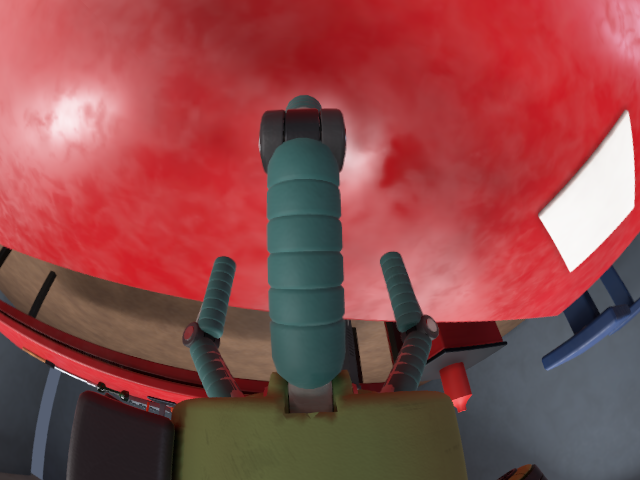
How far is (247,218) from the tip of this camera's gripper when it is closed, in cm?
11.9

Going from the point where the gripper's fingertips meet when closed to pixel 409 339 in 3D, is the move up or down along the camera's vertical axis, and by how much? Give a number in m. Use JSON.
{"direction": "down", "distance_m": 0.056}

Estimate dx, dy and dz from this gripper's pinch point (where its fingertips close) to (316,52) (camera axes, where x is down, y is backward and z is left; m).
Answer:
(-0.113, -0.006, -0.005)

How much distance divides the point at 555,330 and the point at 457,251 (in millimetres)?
3740

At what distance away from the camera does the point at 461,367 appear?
54.71 inches

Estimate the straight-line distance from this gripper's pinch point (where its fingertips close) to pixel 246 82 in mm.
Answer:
109

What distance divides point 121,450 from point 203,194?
212mm

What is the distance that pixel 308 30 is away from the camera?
0.13 meters

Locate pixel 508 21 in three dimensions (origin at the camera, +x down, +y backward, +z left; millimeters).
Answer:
(-164, -107, -142)

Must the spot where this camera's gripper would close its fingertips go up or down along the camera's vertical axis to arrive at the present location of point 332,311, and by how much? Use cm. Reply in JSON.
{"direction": "down", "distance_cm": 2.1}

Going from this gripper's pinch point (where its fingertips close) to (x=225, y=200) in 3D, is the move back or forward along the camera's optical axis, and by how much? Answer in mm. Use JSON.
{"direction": "forward", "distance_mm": 85}

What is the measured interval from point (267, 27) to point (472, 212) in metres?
0.25

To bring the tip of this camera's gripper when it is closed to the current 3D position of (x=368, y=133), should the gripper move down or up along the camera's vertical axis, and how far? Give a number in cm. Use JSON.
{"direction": "up", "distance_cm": 7.1}

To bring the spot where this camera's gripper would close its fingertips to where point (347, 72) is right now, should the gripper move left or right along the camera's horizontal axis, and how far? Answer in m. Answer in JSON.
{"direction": "right", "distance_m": 0.025}

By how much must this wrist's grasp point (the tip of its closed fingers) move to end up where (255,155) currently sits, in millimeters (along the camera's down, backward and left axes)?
(-57, -58, 43)

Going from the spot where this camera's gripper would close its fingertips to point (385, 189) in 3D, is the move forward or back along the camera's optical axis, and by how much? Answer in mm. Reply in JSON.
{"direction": "forward", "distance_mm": 87}

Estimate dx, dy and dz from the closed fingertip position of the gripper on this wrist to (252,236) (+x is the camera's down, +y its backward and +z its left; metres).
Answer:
(0.005, -0.118, 0.060)

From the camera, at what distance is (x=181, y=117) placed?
16.0 centimetres

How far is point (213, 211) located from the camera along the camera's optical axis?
22.5 cm

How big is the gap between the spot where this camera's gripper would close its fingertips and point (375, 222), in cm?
12.8
